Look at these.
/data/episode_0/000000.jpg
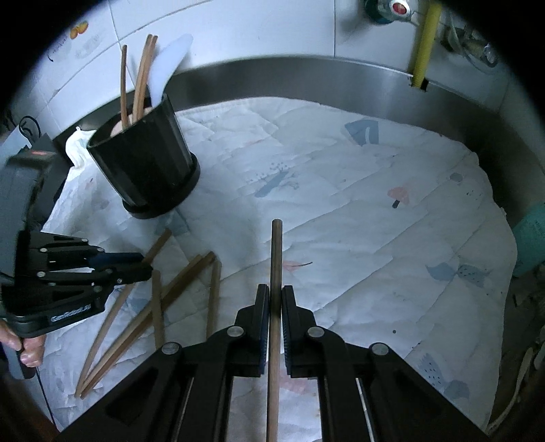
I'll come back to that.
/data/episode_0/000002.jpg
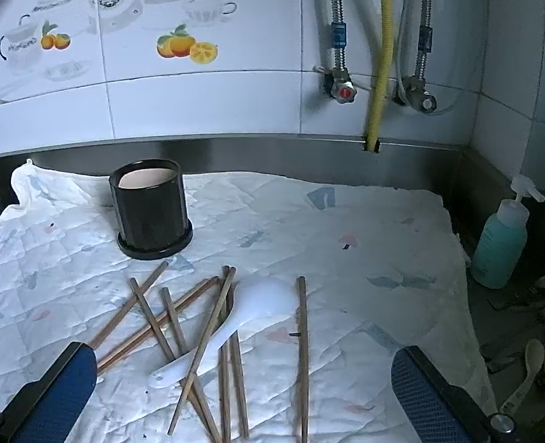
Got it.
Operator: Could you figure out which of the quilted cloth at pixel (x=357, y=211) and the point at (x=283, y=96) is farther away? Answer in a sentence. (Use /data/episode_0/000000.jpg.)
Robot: Comparing how far the quilted cloth at pixel (x=357, y=211) and the point at (x=283, y=96) are from the camera, the farther is the point at (x=283, y=96).
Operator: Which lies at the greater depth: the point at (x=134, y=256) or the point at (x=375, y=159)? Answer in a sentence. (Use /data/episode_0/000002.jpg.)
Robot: Of the point at (x=134, y=256) and the point at (x=375, y=159), the one sitting further away is the point at (x=375, y=159).
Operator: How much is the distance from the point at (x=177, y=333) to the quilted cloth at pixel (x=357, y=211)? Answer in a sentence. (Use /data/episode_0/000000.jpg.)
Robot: The vector from the point at (x=177, y=333) to the quilted cloth at pixel (x=357, y=211) has a length of 20.0 cm.
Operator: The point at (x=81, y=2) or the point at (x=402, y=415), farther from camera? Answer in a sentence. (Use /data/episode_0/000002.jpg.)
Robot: Of the point at (x=81, y=2) and the point at (x=402, y=415), the one with the larger depth is the point at (x=81, y=2).
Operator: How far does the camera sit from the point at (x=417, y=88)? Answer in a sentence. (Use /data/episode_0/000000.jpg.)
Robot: The point at (x=417, y=88) lies at roughly 18.1 cm from the camera.
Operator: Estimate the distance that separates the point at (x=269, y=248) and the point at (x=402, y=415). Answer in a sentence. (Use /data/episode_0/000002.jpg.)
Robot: The real-world distance between the point at (x=269, y=248) and the point at (x=402, y=415) is approximately 29.2 cm.
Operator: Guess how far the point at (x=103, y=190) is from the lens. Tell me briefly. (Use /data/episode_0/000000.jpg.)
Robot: The depth at the point at (x=103, y=190) is 25.4 cm.
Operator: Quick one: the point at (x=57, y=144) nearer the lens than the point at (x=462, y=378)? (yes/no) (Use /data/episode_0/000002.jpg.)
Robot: no
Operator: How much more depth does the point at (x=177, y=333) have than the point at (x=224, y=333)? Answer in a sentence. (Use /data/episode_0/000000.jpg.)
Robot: The additional distance from the camera to the point at (x=177, y=333), beyond the point at (x=224, y=333), is 6.8 cm.
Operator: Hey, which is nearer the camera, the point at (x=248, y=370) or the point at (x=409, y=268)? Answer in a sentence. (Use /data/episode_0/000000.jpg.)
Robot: The nearer to the camera, of the point at (x=248, y=370) and the point at (x=409, y=268), is the point at (x=248, y=370).
